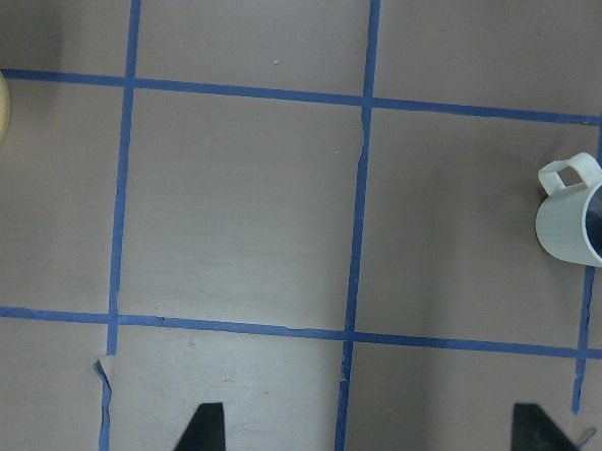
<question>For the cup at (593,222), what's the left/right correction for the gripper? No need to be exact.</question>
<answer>Right 26 cm.</answer>
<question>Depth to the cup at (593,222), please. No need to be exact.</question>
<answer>48 cm.</answer>
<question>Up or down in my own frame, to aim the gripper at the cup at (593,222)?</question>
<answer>Up.</answer>
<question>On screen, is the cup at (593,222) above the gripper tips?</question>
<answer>Yes.</answer>
